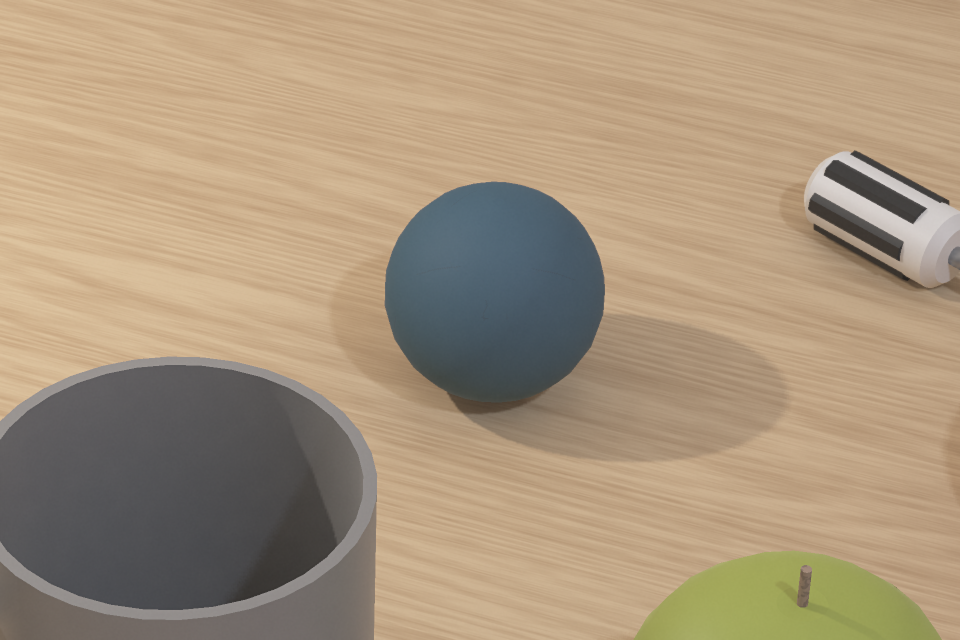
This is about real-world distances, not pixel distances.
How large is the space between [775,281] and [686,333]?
36 millimetres

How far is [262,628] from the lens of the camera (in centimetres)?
74.8

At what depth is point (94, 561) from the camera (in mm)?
833

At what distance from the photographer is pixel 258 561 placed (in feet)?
2.745

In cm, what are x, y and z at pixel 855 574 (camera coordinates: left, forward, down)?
(-8.4, 80.6, 5.7)

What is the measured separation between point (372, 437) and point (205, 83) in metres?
0.172

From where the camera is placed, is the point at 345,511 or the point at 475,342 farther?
the point at 475,342

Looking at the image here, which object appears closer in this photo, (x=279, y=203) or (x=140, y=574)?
(x=140, y=574)

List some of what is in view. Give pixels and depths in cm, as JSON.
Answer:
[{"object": "screwdriver", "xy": [885, 218], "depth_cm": 100.0}]

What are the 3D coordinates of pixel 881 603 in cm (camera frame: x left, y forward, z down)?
(-8.9, 79.8, 6.3)

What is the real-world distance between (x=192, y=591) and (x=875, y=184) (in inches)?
10.15

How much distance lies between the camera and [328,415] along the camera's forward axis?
2.604ft

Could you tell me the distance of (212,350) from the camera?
3.199ft

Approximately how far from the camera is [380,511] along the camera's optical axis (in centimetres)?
92.5

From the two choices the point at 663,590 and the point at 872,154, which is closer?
the point at 663,590

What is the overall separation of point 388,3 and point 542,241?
0.679 feet

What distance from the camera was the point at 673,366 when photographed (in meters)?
0.976

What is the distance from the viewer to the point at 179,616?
2.427 feet
